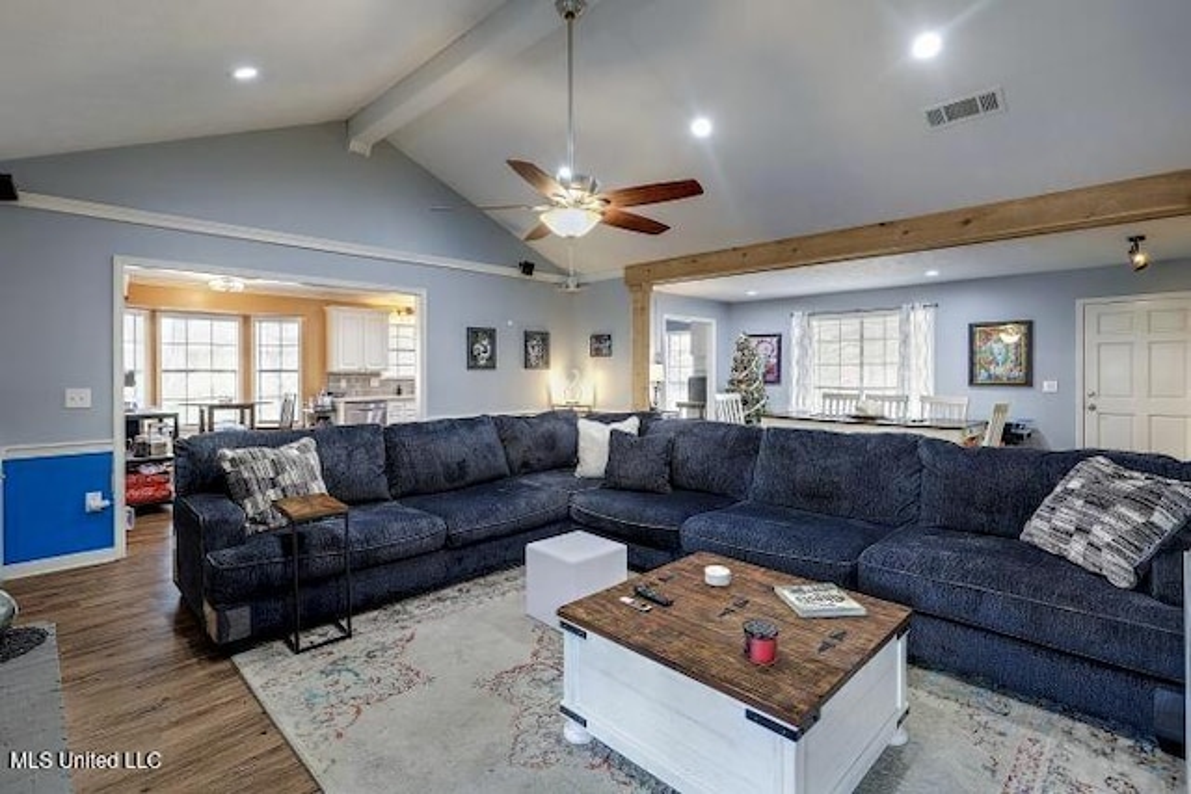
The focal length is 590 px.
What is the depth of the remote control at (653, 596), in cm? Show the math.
Edge pixels: (634, 586), (672, 604)
Actual size parallel to the image plane ≈ 16.3 cm
Size in pixels = sqrt((672 - 634)^2 + (604 - 586)^2) = 42 px
Distance from the camera = focal length * actual size / size in pixels = 590 * 16.3 / 42 = 229.0 cm
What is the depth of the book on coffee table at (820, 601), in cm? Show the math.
Edge pixels: (774, 586), (866, 614)
Actual size parallel to the image plane ≈ 35.0 cm
Size in pixels = sqrt((866 - 774)^2 + (614 - 586)^2) = 96 px
Distance from the camera = focal length * actual size / size in pixels = 590 * 35.0 / 96 = 215.1 cm
